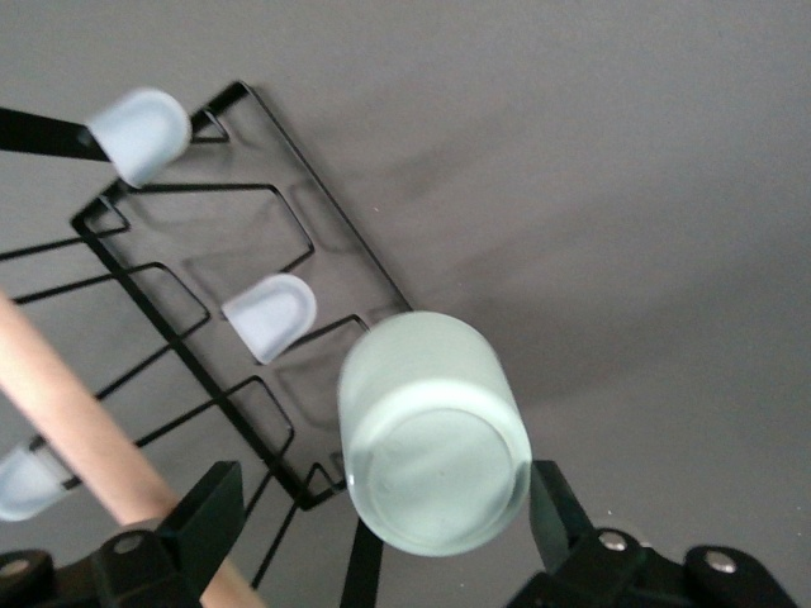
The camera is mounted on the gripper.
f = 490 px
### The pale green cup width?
54 mm.

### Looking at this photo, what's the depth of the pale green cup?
141 mm.

